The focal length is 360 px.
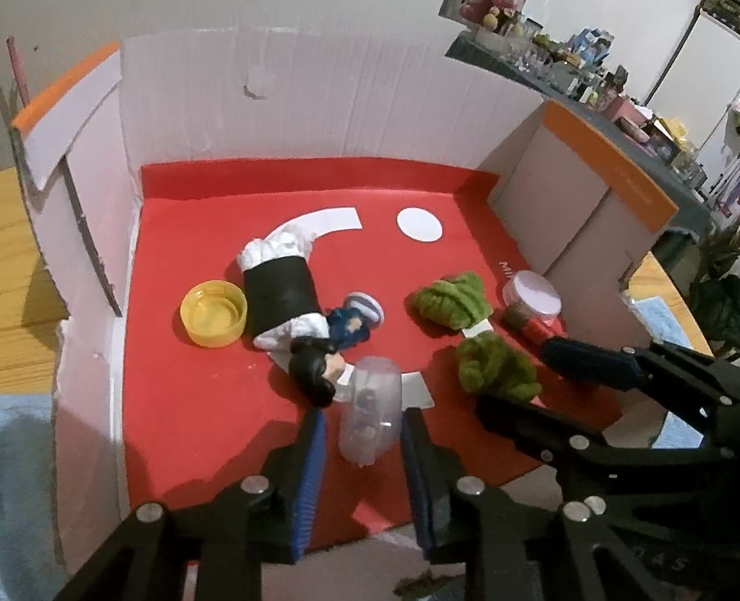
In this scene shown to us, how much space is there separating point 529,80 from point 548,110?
0.758 meters

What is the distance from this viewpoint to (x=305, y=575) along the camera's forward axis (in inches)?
3.37

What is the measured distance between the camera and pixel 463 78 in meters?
0.192

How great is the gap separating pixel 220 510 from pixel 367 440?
5.4 cm

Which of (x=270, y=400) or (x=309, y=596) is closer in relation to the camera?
(x=309, y=596)

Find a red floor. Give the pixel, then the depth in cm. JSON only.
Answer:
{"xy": [177, 390], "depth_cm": 12.9}

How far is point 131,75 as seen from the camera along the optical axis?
12.3cm

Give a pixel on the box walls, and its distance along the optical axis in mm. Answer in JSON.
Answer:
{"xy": [304, 99], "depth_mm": 179}

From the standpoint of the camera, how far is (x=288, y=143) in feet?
0.648

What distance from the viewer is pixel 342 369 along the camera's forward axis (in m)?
0.140

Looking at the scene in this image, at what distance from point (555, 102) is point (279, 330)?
24.1 centimetres

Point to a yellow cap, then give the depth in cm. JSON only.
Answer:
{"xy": [213, 313], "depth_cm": 14.7}

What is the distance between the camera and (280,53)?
0.153 meters

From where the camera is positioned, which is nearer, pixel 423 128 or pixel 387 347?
pixel 387 347

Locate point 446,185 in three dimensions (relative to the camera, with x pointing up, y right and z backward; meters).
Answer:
(0.089, 0.058, -0.258)

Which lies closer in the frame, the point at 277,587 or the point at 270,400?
the point at 277,587

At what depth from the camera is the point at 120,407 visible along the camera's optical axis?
0.378ft

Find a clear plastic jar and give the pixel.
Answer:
(372, 413)

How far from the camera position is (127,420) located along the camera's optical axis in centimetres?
11.3

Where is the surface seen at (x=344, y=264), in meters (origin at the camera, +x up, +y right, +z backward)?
(0.020, -0.014, -0.199)

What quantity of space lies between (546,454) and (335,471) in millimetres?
79

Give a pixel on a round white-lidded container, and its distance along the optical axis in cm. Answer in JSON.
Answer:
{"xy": [531, 297], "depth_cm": 20.3}
